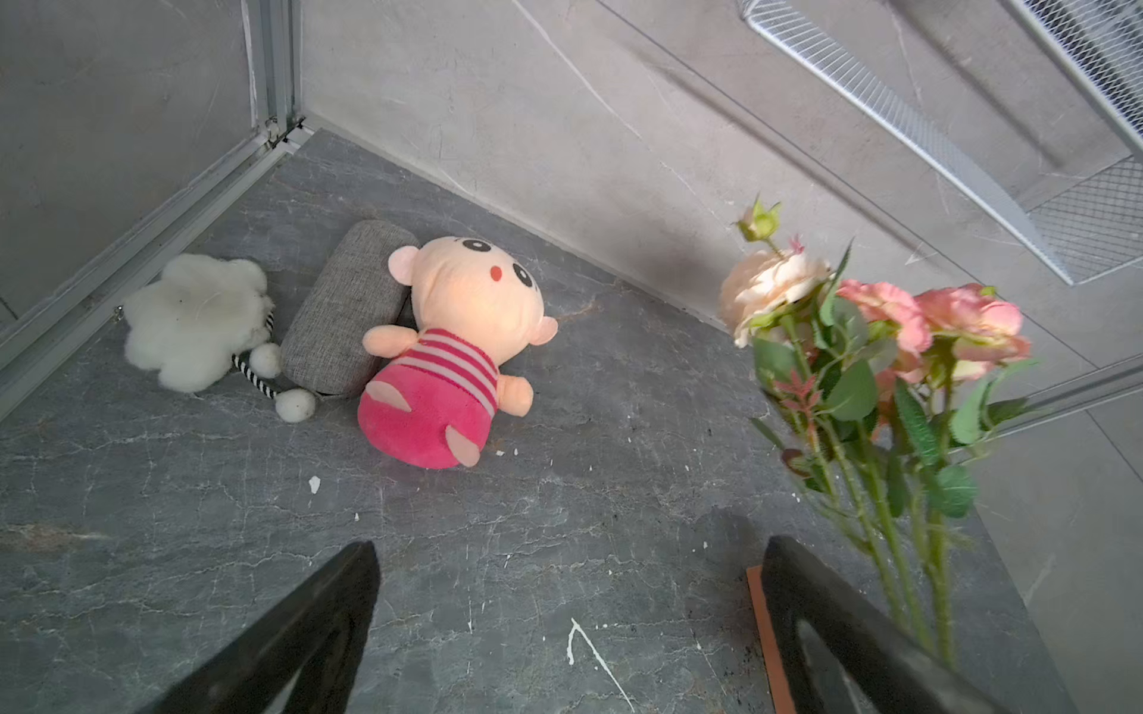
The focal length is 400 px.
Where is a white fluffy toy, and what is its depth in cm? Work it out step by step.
Location: (195, 321)
Endpoints: (211, 384), (245, 260)
Span in pixels = sqrt((245 - 211)^2 + (384 - 260)^2) = 129 px
Real span ≈ 8.6 cm
Depth = focal length * real span / span in pixels = 400 * 8.6 / 129 = 26.7 cm
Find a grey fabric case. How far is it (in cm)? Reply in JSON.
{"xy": [347, 310], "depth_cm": 30.0}
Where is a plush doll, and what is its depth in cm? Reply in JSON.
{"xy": [456, 347], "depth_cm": 28.7}
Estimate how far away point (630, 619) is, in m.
0.316
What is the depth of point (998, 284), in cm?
54.0
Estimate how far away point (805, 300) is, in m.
0.270
